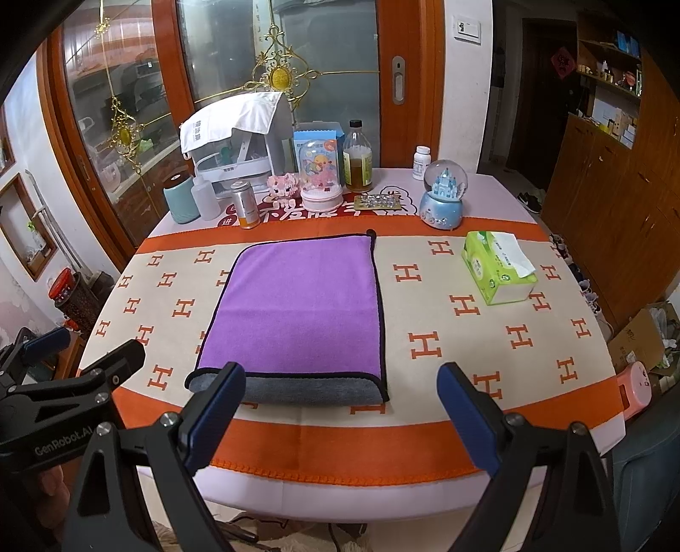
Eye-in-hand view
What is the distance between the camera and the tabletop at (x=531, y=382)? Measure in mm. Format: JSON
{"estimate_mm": 308}

